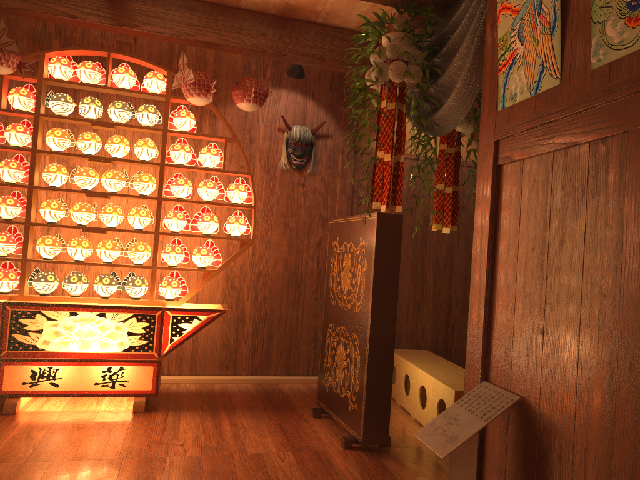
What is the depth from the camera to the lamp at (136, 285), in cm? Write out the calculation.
Edges: (125, 277), (144, 293)
Real size parallel to the image plane ≈ 16.3 cm
Size in pixels = √((144 − 125)² + (293 − 277)²) = 25 px
Focal length ≈ 550 px
Distance = focal length × real size ÷ size in pixels = 550 × 16.3 ÷ 25 = 358.6 cm
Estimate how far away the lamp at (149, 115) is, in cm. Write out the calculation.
Edges: (135, 115), (161, 115)
Real size parallel to the image plane ≈ 16.4 cm
Size in pixels = 161 − 135 = 26 px
Distance = focal length × real size ÷ size in pixels = 550 × 16.4 ÷ 26 = 346.9 cm
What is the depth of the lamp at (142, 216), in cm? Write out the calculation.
Edges: (129, 223), (151, 211)
Real size parallel to the image plane ≈ 16.1 cm
Size in pixels = √((151 − 129)² + (223 − 211)²) = 25 px
Distance = focal length × real size ÷ size in pixels = 550 × 16.1 ÷ 25 = 354.2 cm
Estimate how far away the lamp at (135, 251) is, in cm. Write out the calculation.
Edges: (127, 243), (147, 260)
Real size parallel to the image plane ≈ 16.8 cm
Size in pixels = √((147 − 127)² + (260 − 243)²) = 26 px
Distance = focal length × real size ÷ size in pixels = 550 × 16.8 ÷ 26 = 355.4 cm
